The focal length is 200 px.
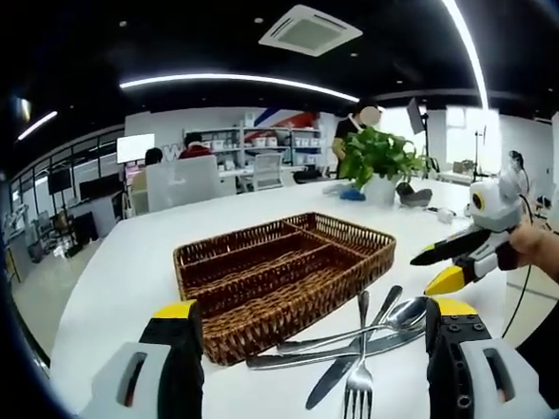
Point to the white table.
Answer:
(117, 297)

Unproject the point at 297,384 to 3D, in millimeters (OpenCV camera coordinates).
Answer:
(10, 167, 139)

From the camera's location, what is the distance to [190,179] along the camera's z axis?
106.4 cm

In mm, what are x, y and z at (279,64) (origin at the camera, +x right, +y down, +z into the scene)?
(-94, -2484, 2799)

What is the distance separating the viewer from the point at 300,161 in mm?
5005

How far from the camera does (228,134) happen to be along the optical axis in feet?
14.982

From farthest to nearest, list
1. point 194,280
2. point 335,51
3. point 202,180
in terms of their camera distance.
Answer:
1. point 335,51
2. point 202,180
3. point 194,280

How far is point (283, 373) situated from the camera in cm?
15.3

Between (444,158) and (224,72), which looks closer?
(224,72)

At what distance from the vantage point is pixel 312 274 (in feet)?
1.052

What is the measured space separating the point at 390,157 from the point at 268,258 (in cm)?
52.6

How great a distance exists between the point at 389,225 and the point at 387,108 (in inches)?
199.79

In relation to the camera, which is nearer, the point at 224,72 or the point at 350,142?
the point at 350,142

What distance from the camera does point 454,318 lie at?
0.055 metres

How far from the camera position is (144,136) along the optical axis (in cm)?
213.7

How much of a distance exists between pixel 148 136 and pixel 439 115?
547.0 cm

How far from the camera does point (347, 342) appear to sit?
0.598 feet

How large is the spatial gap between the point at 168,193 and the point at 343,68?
351.6 centimetres
